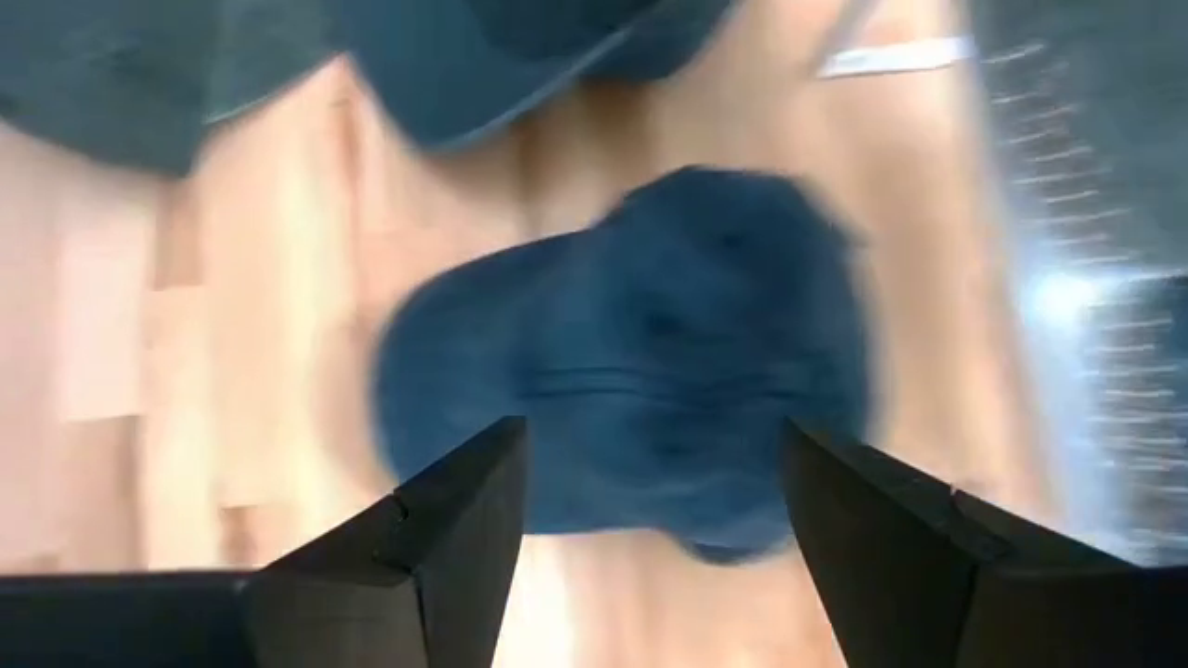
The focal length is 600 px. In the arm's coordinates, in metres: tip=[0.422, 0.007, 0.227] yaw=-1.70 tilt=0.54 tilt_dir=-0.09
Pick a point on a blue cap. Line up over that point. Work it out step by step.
Blue cap: pixel (632, 362)
Spot straight below the gripper: (638, 441)
Offset right in the image ≈ -0.002 m
Offset up in the image ≈ 0.037 m
Image right, in the arm's axes = (cos(yaw), sin(yaw)) = (cos(-1.70), sin(-1.70)) = (-0.129, -0.992)
Image up, in the arm's axes = (-sin(yaw), cos(yaw)) = (0.992, -0.129)
Move = offset right * image right + offset up * image up = -0.002 * (-0.129, -0.992) + 0.037 * (0.992, -0.129) = (0.037, -0.003) m
Goal = tip + move = (0.422, 0.007) + (0.037, -0.003) = (0.459, 0.004) m
Length of the move = sqrt(0.037^2 + (-0.003)^2) = 0.037 m
Lined up to begin with (within 0.02 m)? 0.037 >= 0.02, so no
